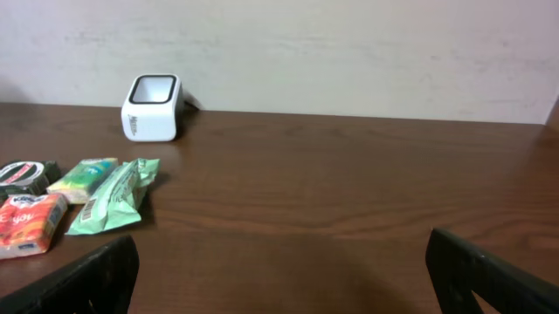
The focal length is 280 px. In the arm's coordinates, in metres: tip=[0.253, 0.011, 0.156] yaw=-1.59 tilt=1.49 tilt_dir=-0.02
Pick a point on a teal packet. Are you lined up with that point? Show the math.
Teal packet: pixel (109, 210)
Spot straight below the gripper: below the picture
Offset right in the picture: about -0.175 m
Offset up in the picture: about 0.165 m
Picture right, in the arm's axes = (cos(yaw), sin(yaw)) = (cos(-1.59), sin(-1.59)) = (-0.019, -1.000)
Picture up, in the arm's axes = (-sin(yaw), cos(yaw)) = (1.000, -0.019)
Move = offset right * picture right + offset up * picture up = -0.175 * (-0.019, -1.000) + 0.165 * (1.000, -0.019) = (0.168, 0.172) m
Goal = tip + move = (0.253, 0.011) + (0.168, 0.172) = (0.421, 0.183) m
Distance to move = sqrt(0.168^2 + 0.172^2) = 0.240 m
Lined up (within 0.02 m)? 0.240 >= 0.02, so no
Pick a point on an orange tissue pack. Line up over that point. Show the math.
Orange tissue pack: pixel (31, 213)
Spot straight below the gripper: below the picture
Offset right in the picture: about -0.257 m
Offset up in the picture: about 0.162 m
Picture right, in the arm's axes = (cos(yaw), sin(yaw)) = (cos(-1.59), sin(-1.59)) = (-0.019, -1.000)
Picture up, in the arm's axes = (-sin(yaw), cos(yaw)) = (1.000, -0.019)
Move = offset right * picture right + offset up * picture up = -0.257 * (-0.019, -1.000) + 0.162 * (1.000, -0.019) = (0.167, 0.254) m
Goal = tip + move = (0.253, 0.011) + (0.167, 0.254) = (0.420, 0.265) m
Distance to move = sqrt(0.167^2 + 0.254^2) = 0.304 m
Lined up before moving (within 0.02 m)? 0.304 >= 0.02, so no
